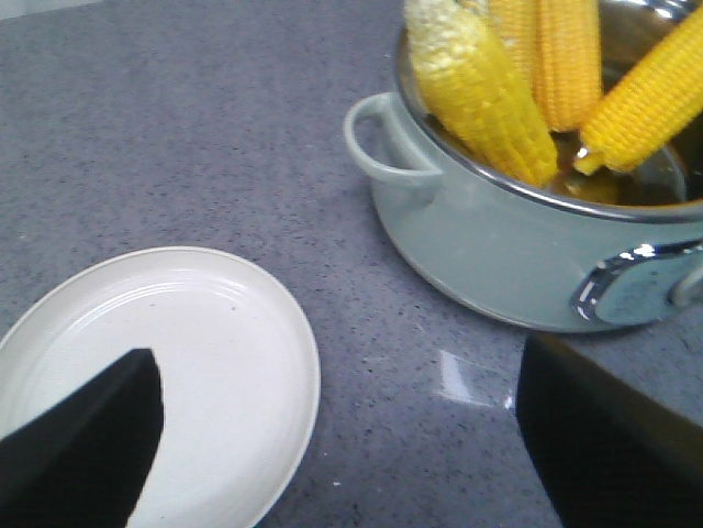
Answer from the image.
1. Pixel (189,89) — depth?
Along the camera's viewing axis, pixel (189,89) is 0.510 m out.
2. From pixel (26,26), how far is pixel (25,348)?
Between pixel (26,26) and pixel (25,348), the distance is 0.391 m.
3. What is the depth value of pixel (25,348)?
The distance from the camera to pixel (25,348) is 0.329 m.
